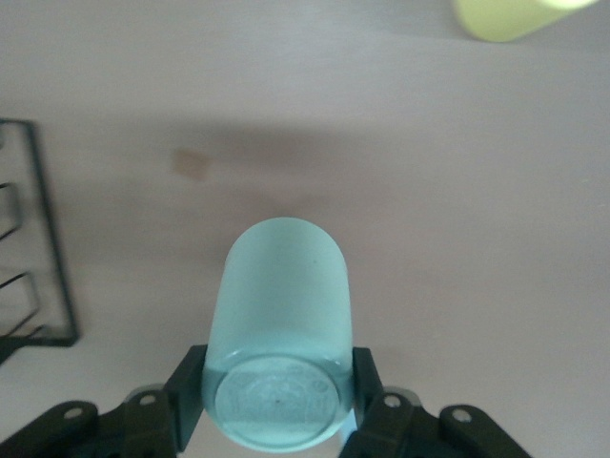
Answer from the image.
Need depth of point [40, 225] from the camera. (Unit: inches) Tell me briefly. Point [40, 225] sits 13.4 in from the camera.
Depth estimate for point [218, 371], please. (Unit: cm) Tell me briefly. The camera sees point [218, 371] at a depth of 12.9 cm.
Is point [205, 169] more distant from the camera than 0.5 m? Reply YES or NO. NO
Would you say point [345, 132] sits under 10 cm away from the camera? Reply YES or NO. NO
